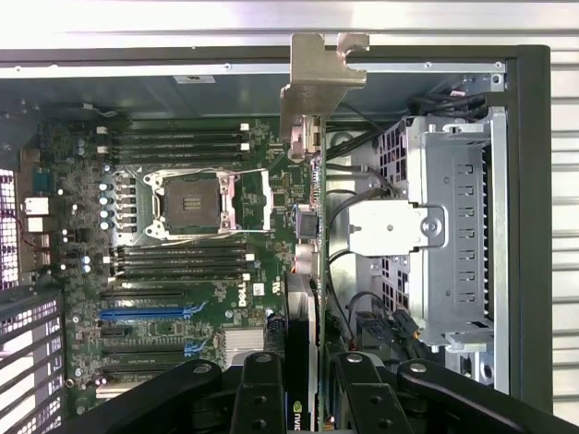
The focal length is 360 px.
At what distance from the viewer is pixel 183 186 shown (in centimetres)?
38.8

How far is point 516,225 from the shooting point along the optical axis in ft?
0.830

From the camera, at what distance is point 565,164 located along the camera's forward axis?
414 millimetres

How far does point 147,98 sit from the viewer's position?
0.320 m

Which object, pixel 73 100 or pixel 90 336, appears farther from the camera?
pixel 90 336

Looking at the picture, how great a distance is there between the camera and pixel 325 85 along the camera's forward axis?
0.119m

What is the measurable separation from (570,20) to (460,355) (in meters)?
0.395

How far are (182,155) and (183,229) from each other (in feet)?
0.259

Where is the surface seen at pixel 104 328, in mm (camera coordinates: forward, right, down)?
(388, -200, 120)

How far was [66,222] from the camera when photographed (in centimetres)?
38.5

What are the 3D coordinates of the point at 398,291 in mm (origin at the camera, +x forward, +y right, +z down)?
(352, 106, 72)

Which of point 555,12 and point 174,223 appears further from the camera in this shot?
point 555,12

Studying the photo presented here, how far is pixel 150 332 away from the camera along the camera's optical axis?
1.280ft

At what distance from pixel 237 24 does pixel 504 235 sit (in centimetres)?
34.8

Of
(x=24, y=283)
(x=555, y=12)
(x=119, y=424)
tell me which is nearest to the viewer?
(x=119, y=424)

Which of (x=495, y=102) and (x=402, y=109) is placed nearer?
(x=495, y=102)

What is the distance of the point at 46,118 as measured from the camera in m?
0.360

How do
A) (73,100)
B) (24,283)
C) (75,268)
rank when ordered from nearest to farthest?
(73,100) < (24,283) < (75,268)

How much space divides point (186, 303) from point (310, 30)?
0.333m

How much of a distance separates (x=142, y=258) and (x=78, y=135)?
14.8 centimetres

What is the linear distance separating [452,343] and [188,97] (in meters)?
0.295

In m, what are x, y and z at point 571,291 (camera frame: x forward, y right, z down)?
(0.417, 0.326, 0.086)

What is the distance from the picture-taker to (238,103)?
0.343 metres
